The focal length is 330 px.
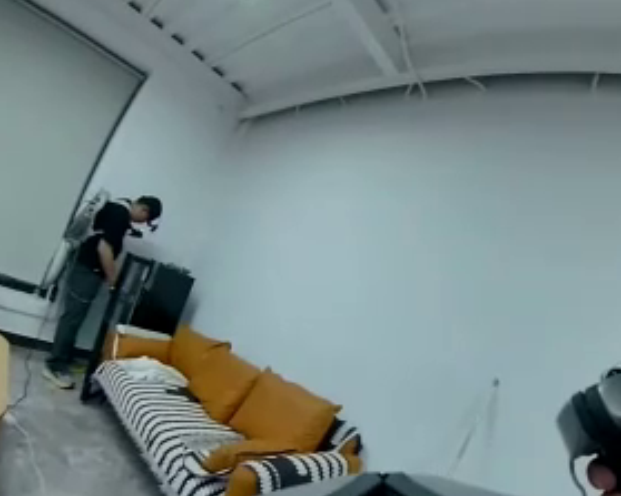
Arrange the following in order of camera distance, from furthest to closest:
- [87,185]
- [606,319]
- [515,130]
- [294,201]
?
[87,185] → [294,201] → [515,130] → [606,319]

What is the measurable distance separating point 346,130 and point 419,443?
2.158m

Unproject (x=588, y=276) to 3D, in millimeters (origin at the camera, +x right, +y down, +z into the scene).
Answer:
(1133, 76, 1105)

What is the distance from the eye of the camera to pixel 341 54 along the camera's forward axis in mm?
2444

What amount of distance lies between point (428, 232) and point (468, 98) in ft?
3.110

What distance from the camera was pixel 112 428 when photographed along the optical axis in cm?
181.9

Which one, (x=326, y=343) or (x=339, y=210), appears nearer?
(x=326, y=343)

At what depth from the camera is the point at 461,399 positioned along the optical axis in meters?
1.230

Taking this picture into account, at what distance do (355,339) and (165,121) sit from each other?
8.932ft

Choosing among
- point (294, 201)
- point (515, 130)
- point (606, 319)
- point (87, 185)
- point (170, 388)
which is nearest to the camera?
point (606, 319)

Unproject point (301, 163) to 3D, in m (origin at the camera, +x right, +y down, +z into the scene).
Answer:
(-0.076, -0.662, 2.692)

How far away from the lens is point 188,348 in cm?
219.6

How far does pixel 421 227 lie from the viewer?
1.739m

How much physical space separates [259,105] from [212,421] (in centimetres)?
288.8

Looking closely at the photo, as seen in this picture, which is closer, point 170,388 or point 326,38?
point 170,388

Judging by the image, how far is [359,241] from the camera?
1972 mm

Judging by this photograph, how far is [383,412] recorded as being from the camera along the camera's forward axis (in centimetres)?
142.6

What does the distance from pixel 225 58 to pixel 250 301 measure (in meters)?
2.259

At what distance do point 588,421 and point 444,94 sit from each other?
2355 mm

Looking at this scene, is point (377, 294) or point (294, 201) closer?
point (377, 294)

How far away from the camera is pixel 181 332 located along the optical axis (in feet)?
7.779

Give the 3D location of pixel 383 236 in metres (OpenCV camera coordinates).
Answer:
(0.406, -0.069, 1.873)

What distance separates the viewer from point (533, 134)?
5.074 feet
